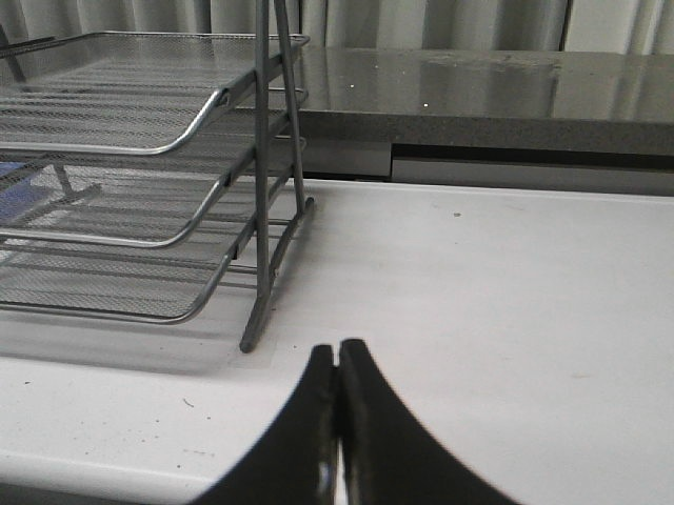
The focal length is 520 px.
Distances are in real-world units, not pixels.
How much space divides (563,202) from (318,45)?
897mm

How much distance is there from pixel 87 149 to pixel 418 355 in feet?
0.88

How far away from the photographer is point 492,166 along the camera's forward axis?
66.9 centimetres

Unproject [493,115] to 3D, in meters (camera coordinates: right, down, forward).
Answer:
(0.197, -0.155, 0.644)

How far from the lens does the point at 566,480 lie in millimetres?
300

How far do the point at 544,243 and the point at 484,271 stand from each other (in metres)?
0.10

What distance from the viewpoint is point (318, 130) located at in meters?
0.68

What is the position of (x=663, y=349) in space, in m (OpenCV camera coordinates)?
(0.253, 0.084, 0.401)

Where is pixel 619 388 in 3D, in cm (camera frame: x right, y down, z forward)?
(19.9, 10.3, 36.4)

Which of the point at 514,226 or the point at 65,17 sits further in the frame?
the point at 65,17

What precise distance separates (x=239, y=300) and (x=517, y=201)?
37.6 centimetres

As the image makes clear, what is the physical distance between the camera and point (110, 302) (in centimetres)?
43.8

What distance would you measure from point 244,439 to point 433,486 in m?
0.29

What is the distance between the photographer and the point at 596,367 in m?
0.38

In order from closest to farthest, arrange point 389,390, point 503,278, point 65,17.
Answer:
point 389,390
point 503,278
point 65,17

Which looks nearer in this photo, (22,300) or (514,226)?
(22,300)

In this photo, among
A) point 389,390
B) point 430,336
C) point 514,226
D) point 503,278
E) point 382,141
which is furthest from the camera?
point 382,141

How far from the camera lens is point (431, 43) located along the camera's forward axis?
1.33 metres

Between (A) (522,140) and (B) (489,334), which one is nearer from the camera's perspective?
(B) (489,334)

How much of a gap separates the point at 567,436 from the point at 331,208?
0.37m

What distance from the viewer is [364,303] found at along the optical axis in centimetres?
45.3

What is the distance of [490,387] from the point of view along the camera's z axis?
36.4cm

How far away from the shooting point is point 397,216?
1.990 ft
